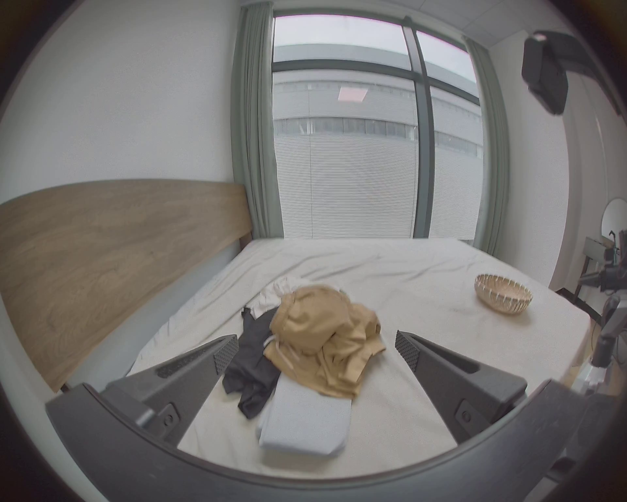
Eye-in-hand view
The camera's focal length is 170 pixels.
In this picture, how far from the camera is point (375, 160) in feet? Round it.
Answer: around 4 feet
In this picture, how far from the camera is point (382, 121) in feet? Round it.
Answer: around 4 feet
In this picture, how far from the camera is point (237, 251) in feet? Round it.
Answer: around 4 feet
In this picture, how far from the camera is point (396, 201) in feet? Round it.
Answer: around 5 feet
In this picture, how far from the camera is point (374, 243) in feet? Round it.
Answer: around 4 feet
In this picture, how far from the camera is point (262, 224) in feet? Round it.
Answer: around 5 feet
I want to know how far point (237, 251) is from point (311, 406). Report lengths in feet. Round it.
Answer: around 4 feet
